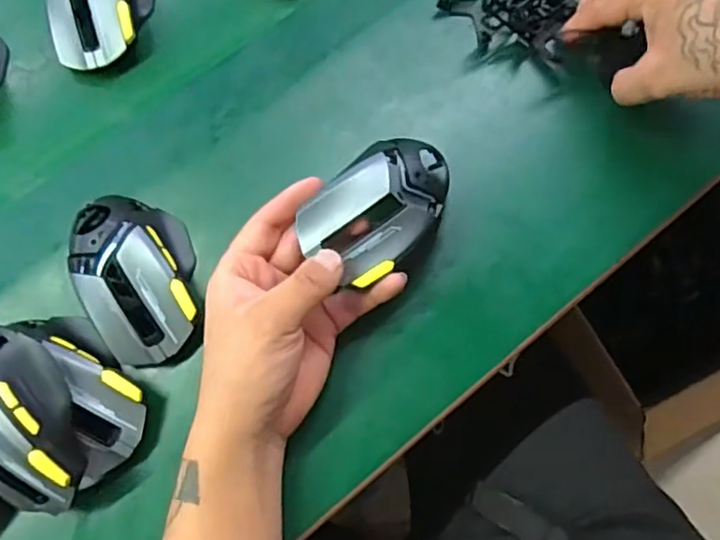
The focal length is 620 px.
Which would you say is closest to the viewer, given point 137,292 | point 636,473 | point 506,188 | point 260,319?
point 260,319

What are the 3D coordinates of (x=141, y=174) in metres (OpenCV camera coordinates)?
(-0.152, -0.066, 0.433)

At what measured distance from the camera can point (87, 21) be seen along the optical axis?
44.5cm

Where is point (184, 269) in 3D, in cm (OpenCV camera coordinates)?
(-11.6, 0.0, 41.3)

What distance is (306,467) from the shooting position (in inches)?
15.04

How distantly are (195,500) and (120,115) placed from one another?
0.906 ft

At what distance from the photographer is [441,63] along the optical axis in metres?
0.453

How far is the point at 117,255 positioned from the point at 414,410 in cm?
20.9

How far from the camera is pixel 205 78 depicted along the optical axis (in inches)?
17.87

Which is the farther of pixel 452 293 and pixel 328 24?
pixel 328 24

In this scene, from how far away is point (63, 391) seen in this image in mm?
359

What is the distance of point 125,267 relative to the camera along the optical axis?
38.1 centimetres

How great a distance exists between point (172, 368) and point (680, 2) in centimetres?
38.0

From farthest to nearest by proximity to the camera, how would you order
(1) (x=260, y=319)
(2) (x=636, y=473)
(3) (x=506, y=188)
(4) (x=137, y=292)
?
(2) (x=636, y=473)
(3) (x=506, y=188)
(4) (x=137, y=292)
(1) (x=260, y=319)

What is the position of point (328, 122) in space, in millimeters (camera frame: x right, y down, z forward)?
(-22, -105, 442)

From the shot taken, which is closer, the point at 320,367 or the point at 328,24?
the point at 320,367

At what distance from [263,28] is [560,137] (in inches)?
9.25

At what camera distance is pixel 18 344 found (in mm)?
357

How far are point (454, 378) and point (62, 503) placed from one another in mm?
242

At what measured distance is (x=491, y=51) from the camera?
45.2 centimetres

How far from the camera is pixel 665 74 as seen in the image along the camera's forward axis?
37.0 centimetres

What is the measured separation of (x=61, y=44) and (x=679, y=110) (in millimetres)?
447
